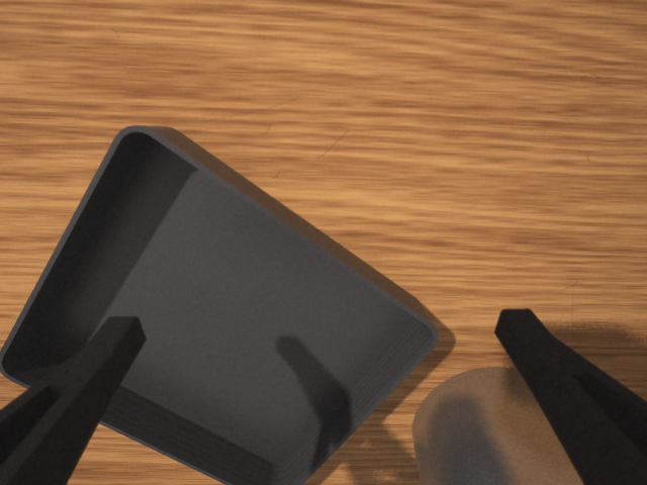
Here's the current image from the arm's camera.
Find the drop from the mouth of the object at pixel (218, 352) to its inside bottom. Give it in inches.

0.8

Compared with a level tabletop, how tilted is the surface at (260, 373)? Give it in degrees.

0

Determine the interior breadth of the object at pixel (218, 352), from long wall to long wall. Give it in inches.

4.5

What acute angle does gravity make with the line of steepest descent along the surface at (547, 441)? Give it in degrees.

3

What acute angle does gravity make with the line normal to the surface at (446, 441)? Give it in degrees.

86

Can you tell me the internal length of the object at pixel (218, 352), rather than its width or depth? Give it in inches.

5.2

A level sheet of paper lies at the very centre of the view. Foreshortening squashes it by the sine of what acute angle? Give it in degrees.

72

